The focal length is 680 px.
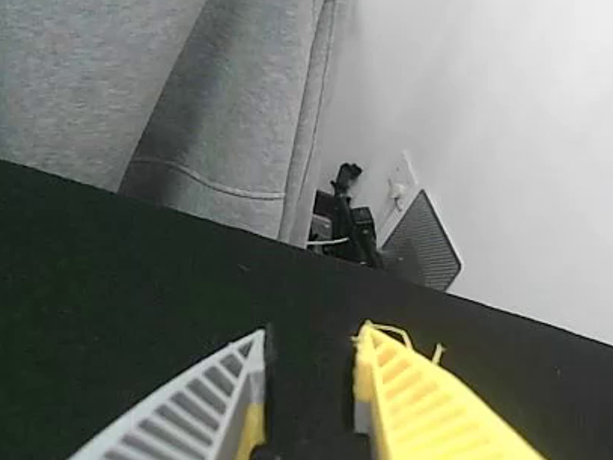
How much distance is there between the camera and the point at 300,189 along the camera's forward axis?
2.356 ft

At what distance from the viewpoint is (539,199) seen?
1.131 meters

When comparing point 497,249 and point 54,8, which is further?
point 497,249

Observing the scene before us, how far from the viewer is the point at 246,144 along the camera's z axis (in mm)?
656

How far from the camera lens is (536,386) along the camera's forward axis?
1.529 feet

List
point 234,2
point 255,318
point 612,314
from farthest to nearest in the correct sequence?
point 612,314 → point 234,2 → point 255,318

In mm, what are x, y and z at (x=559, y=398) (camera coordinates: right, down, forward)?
(170, 113, 468)

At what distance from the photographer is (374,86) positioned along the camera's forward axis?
1725mm

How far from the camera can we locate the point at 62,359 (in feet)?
1.059

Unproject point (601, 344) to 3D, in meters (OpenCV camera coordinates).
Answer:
(0.233, 0.090, 0.547)

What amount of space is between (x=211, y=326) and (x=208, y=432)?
0.281m

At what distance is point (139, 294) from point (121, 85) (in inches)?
9.38

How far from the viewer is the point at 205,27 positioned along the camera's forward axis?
2.047 ft

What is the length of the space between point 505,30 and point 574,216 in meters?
0.512

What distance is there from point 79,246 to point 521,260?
888mm

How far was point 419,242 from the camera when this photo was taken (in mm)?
1421

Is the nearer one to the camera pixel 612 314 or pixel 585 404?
pixel 585 404

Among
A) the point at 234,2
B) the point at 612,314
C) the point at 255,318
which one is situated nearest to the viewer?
the point at 255,318

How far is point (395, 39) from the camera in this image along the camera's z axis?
166.8 centimetres

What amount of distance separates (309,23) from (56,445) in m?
0.448

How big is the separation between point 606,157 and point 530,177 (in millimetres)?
158

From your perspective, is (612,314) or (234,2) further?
(612,314)

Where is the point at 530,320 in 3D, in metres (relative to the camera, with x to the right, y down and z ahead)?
(0.170, 0.068, 0.525)
